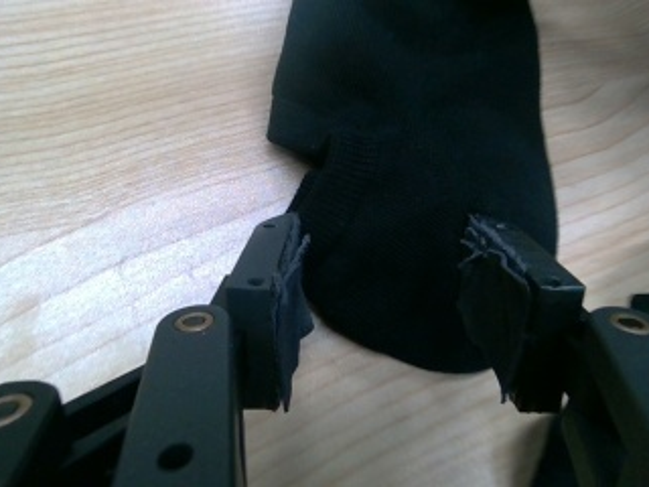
### From pixel column 359, row 394, how far is pixel column 323, row 303?
A. 7.1 centimeters
B. 4.5 centimeters
C. 11.1 centimeters
D. 2.9 centimeters
D

### If I'm looking through this camera, how far away is pixel column 317, row 325?
A. 5.5 centimeters
B. 2.9 centimeters
C. 10.2 centimeters
D. 19.2 centimeters
C

### What's the depth of pixel column 11, row 423 in this frame?
A. 11.2 centimeters
B. 5.3 centimeters
C. 23.7 centimeters
B

### Not the pixel distance, the real one: how far is pixel column 560, row 307 from pixel column 595, row 262?
A. 7.6 centimeters
B. 13.6 centimeters
A

